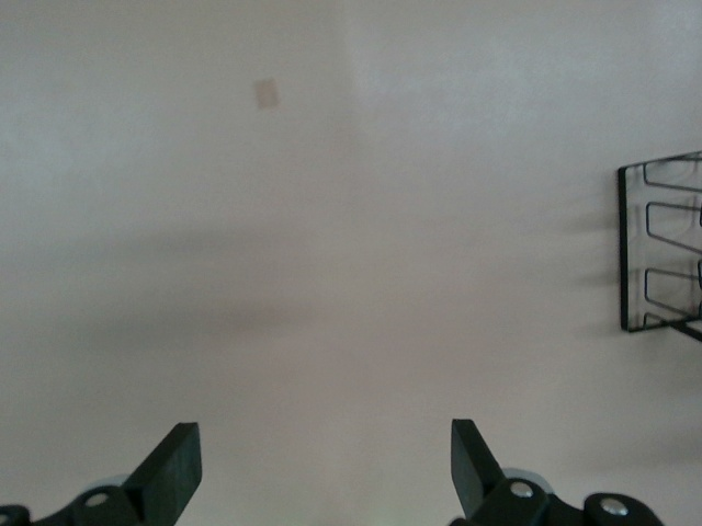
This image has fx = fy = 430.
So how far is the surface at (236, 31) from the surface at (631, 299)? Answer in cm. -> Approx. 60.1 centimeters.
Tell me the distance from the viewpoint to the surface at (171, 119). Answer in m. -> Approx. 0.490 meters.
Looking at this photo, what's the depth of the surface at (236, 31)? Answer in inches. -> Approx. 18.5 inches.
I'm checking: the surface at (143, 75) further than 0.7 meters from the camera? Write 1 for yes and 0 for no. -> 0
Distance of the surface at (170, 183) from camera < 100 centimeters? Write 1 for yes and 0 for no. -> 1
